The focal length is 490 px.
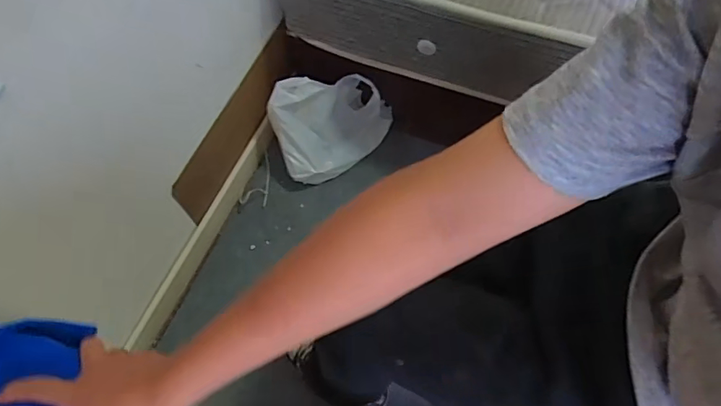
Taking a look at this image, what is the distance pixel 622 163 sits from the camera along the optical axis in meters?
0.266

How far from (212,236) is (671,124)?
40.33 inches

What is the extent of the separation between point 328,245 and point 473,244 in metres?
0.096

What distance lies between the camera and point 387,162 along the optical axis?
1.282 metres

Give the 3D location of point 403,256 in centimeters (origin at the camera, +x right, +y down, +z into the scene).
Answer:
(2.9, 3.6, 32.6)

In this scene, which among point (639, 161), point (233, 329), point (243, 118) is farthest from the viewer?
point (243, 118)

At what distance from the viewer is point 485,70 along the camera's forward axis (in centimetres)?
95.9

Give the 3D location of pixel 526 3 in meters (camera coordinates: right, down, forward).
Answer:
(0.295, -0.355, 0.888)

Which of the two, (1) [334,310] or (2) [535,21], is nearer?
(1) [334,310]

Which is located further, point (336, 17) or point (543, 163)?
point (336, 17)

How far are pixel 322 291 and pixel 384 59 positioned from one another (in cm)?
83.4

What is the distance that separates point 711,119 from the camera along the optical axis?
23.1 centimetres

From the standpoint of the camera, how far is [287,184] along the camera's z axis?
4.083ft

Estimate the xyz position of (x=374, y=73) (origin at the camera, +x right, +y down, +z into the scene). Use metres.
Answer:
(0.032, -0.296, 1.132)

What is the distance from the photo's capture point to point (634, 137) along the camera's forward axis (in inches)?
10.09

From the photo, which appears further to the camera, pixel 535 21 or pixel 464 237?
pixel 535 21

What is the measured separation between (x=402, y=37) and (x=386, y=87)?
155 millimetres

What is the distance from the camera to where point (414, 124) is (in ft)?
4.034

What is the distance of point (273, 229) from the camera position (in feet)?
3.804

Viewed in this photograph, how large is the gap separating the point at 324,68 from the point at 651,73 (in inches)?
38.30

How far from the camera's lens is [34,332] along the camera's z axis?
46.2 cm

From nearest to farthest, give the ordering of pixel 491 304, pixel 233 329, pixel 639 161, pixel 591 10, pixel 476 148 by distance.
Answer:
pixel 639 161 → pixel 476 148 → pixel 233 329 → pixel 491 304 → pixel 591 10

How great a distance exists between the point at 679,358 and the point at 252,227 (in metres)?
0.922
